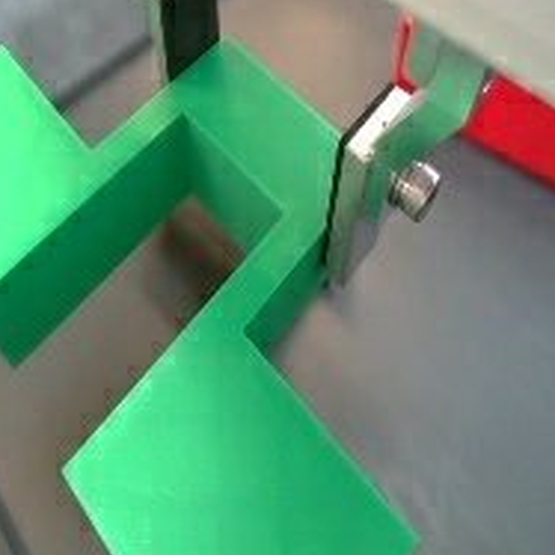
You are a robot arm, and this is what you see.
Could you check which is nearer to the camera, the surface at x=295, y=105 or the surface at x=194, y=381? the surface at x=194, y=381
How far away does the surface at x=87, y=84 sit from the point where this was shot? ~16.2 inches
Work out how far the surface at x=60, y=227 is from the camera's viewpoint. ~5.3 inches
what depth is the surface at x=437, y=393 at ~10.3 inches
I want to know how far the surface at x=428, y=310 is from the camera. ~11.3 inches
